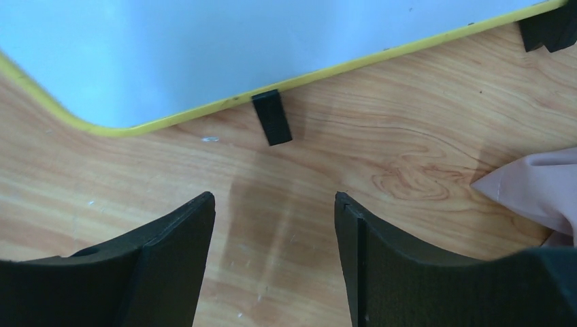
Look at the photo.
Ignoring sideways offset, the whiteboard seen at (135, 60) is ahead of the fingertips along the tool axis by 2 cm.
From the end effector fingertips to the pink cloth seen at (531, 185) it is 13 cm.
